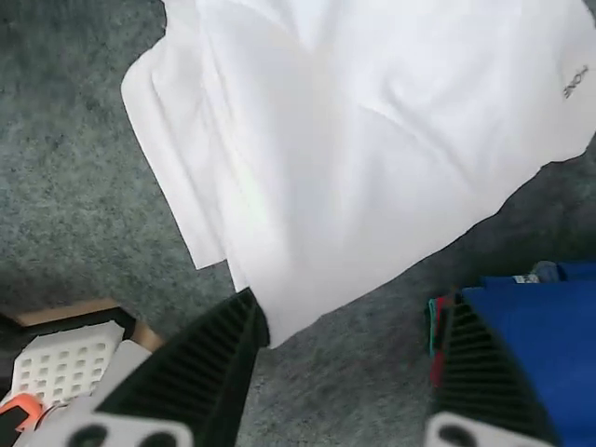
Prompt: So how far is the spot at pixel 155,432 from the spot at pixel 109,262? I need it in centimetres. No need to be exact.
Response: 19 centimetres.

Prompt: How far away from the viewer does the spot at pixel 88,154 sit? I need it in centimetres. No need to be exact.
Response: 21 centimetres.

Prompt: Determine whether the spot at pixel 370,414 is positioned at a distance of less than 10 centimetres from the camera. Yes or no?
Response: No.

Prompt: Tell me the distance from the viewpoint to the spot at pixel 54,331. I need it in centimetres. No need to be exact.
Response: 25 centimetres.

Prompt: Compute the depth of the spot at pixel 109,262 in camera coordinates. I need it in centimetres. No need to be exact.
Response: 24 centimetres.

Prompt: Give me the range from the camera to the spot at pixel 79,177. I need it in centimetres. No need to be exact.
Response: 22 centimetres.

